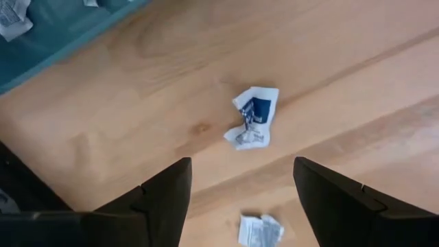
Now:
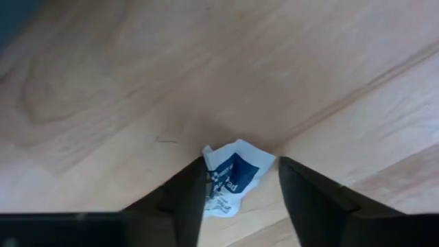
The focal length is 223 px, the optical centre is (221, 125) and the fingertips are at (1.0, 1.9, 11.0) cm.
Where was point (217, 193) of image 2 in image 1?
[250, 125]
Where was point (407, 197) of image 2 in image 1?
[373, 149]
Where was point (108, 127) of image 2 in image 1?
[190, 65]
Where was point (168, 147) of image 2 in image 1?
[226, 86]
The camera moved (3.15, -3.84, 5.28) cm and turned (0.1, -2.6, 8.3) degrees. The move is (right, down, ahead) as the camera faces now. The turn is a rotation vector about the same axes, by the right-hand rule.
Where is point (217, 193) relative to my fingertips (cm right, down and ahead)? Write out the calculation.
In image 1: (250, 125)
Lens distortion: small
Without the rotation = (250, 125) rotated by (-0.1, 2.6, -8.3) degrees = (260, 120)
Disparity in y = 120 - 193 = -73 px
Pixels from centre = 120 - 125 = -5 px
Depth = (focal length · move down - pixels from centre · move ahead) / disparity = (223 · (-3.84) - (-5) · 5.28) / (-73) = (-856.32 - (-26.4)) / (-73) = -829.92 / (-73) = 11.4 cm
Right of the camera = (x - centre x) · depth / focal length = (217 - 221) · 11.4 / 223 = -0.2 cm
Down from the camera = (y - centre y) · depth / focal length = (193 - 125) · 11.4 / 223 = 3.5 cm
Offset = (right, down, depth) - fingertips = (-0.2, 3.5, 11.4) - (1.0, 1.9, 11.0) = (-1.2, 1.6, 0.4) cm
Between the fingers? maybe
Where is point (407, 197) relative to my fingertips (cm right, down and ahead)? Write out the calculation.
In image 1: (373, 149)
Lens distortion: small
Without the rotation = (373, 149) rotated by (-0.1, 2.6, -8.3) degrees = (390, 127)
Disparity in y = 127 - 197 = -70 px
Pixels from centre = 127 - 125 = 2 px
Depth = (focal length · move down - pixels from centre · move ahead) / disparity = (223 · (-3.84) - 2 · 5.28) / (-70) = (-856.32 - 10.56) / (-70) = -866.88 / (-70) = 12.4 cm
Right of the camera ≈ 10.5 cm
Down from the camera ≈ 4.1 cm
Offset = (right, down, depth) - fingertips = (10.5, 4.1, 12.4) - (1.0, 1.9, 11.0) = (9.5, 2.2, 1.4) cm
Between the fingers? no
